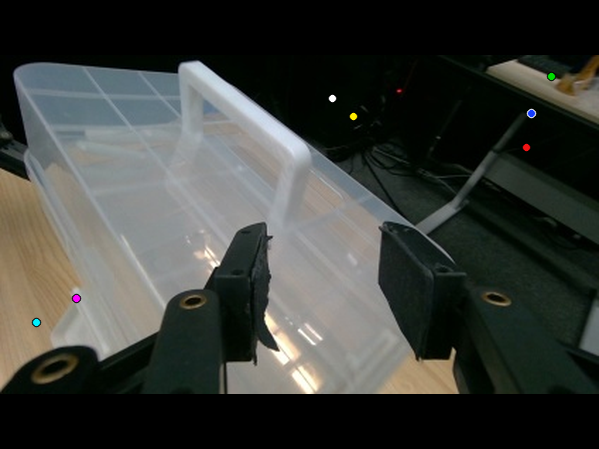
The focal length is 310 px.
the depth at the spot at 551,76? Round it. That's 40 inches.
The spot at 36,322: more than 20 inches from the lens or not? No
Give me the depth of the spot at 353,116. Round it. I'd say 63 inches.
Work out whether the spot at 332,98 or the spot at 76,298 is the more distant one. Looks like the spot at 332,98.
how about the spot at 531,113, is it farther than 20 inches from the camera Yes
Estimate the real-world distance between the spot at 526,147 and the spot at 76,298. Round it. About 72 inches, straight-line.
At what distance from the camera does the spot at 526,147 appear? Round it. About 58 inches.
